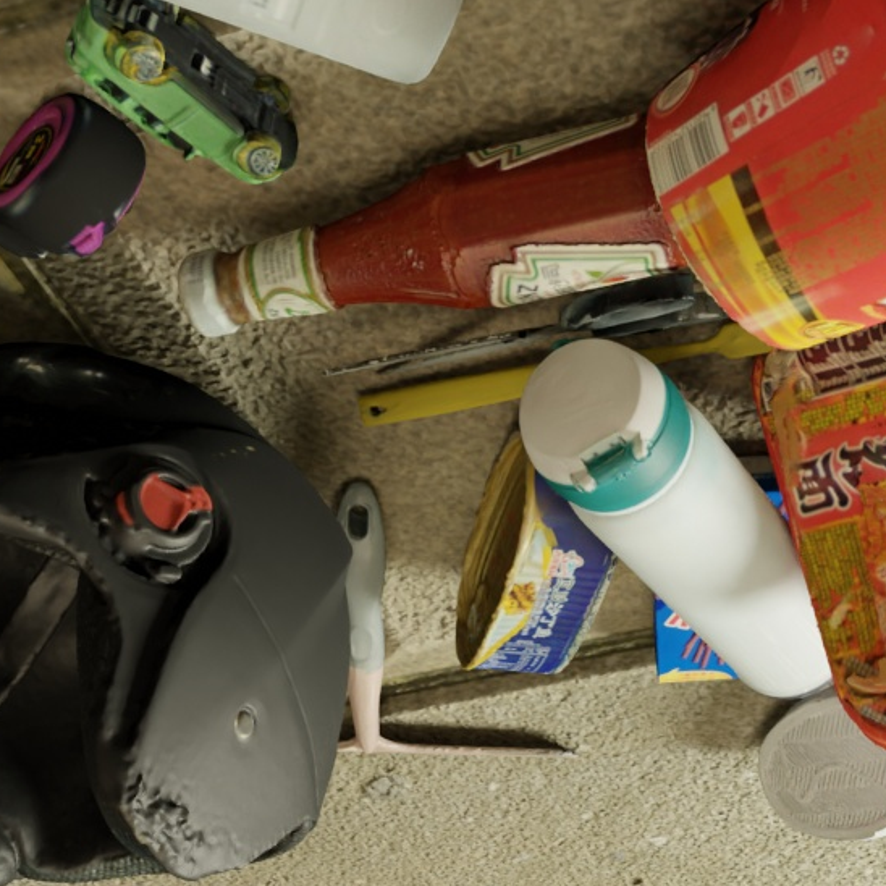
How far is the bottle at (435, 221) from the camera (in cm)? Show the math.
Edges: (178, 298), (654, 188)
Physical span parallel to the image plane ≈ 18.8 cm
Span in the image = √((654 − 178)² + (298 − 188)²) = 489 px
Focal length ≈ 1480 px
Depth = focal length × physical span / span in the image = 1480 × 18.8 / 489 = 56.9 cm
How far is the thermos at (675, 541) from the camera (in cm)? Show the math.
Edges: (536, 367), (831, 679)
Physical span parallel to the image plane ≈ 18.3 cm
Span in the image = √((831 − 536)² + (679 − 367)²) = 429 px
Depth = focal length × physical span / span in the image = 1480 × 18.3 / 429 = 63.1 cm
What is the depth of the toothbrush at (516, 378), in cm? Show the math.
Edges: (359, 411), (754, 338)
Physical span parallel to the image plane ≈ 17.6 cm
Span in the image = √((754 − 359)² + (411 − 338)²) = 402 px
Depth = focal length × physical span / span in the image = 1480 × 17.6 / 402 = 64.8 cm
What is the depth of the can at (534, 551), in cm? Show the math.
Edges: (525, 452), (460, 664)
Physical span parallel to the image plane ≈ 10.5 cm
Span in the image = √((525 − 460)² + (664 − 452)²) = 222 px
Depth = focal length × physical span / span in the image = 1480 × 10.5 / 222 = 70.0 cm
